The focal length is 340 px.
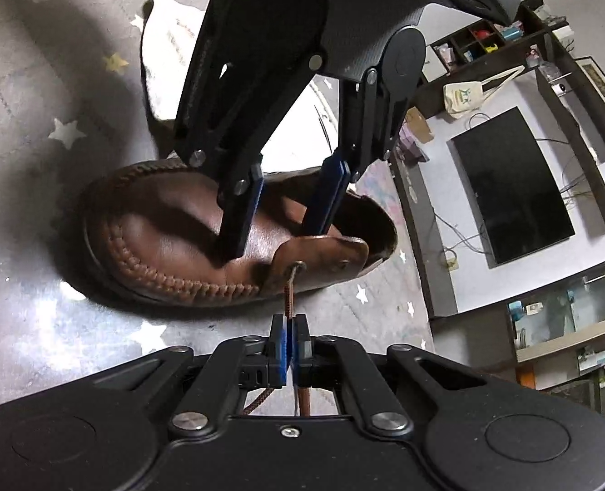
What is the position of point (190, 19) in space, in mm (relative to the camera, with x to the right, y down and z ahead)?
(-117, -240, 285)

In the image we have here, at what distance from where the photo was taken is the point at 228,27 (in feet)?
0.31

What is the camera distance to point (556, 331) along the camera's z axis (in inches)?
58.73

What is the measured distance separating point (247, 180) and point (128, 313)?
3.99 inches

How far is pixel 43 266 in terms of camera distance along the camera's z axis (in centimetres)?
13.5

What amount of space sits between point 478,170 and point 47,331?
2.56 meters

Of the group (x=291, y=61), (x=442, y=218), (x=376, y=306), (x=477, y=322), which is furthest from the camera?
(x=442, y=218)

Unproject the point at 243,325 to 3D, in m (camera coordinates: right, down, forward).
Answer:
(-0.041, 0.057, 0.233)

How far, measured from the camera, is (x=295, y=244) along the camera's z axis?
0.18m

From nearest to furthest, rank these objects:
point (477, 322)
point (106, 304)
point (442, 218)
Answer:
point (106, 304), point (477, 322), point (442, 218)

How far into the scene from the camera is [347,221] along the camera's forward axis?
29.8 cm

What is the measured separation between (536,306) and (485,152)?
46.39 inches

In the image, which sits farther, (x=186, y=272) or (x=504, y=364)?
(x=504, y=364)

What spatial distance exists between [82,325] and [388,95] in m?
0.20

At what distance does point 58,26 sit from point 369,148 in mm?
246

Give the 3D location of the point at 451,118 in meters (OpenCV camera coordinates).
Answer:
(1.189, -1.001, 2.368)

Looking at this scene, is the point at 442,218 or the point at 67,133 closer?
the point at 67,133

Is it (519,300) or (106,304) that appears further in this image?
(519,300)

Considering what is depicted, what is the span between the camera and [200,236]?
17.0 cm

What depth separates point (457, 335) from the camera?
206.9cm

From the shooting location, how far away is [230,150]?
0.428 ft

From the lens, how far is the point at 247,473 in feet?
0.13

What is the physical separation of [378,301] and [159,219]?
1.035 ft
